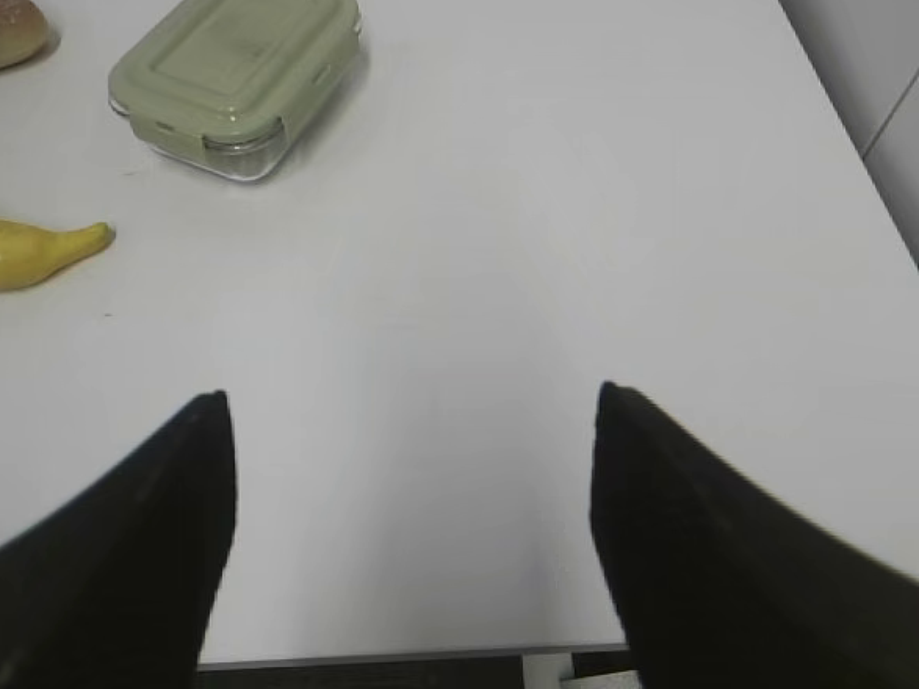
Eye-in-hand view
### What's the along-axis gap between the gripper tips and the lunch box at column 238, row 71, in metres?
around 0.333m

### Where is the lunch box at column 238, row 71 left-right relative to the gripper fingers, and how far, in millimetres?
left by 89mm

